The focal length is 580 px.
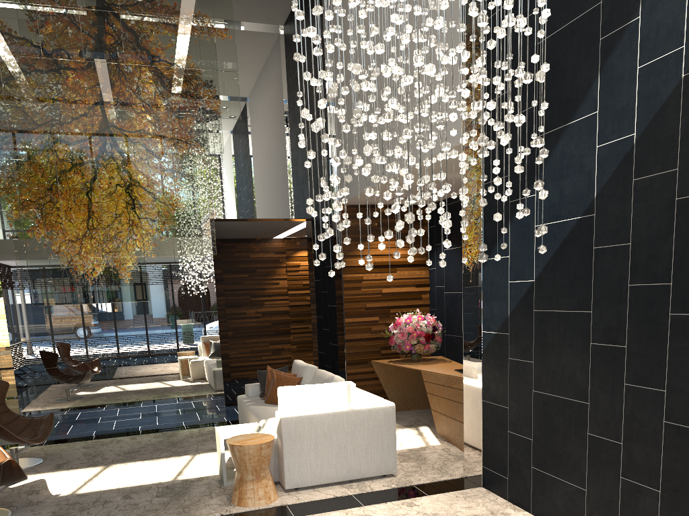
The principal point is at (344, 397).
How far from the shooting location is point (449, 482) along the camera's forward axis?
5030 millimetres

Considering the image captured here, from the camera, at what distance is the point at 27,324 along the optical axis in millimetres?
7914

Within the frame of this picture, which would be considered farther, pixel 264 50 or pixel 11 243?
pixel 264 50

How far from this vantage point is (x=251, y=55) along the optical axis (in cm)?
829

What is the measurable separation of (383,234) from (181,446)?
3.88 m

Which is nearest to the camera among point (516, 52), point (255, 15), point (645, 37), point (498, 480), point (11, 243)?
point (645, 37)

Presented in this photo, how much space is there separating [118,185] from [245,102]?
8.02 feet

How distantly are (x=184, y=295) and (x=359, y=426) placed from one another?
182 inches

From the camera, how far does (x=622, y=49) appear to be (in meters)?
3.06

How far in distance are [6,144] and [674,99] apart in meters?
6.95

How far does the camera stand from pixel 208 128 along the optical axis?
8259 millimetres

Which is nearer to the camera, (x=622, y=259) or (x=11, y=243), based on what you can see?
(x=622, y=259)

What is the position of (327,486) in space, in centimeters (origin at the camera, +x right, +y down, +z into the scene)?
(-15, 78, 502)

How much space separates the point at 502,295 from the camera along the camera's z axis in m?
4.30

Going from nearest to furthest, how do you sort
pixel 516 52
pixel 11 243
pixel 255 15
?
pixel 516 52, pixel 11 243, pixel 255 15

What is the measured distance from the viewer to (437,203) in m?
7.76

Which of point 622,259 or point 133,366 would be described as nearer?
point 622,259

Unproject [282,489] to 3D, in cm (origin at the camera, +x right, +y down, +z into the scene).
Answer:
(-53, 80, 500)

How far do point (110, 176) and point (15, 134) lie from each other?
109 cm

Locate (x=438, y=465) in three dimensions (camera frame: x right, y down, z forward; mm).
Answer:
(888, 645, 5489)

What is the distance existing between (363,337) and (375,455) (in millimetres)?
3203

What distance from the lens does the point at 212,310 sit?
8662 millimetres

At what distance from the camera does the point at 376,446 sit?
509 centimetres
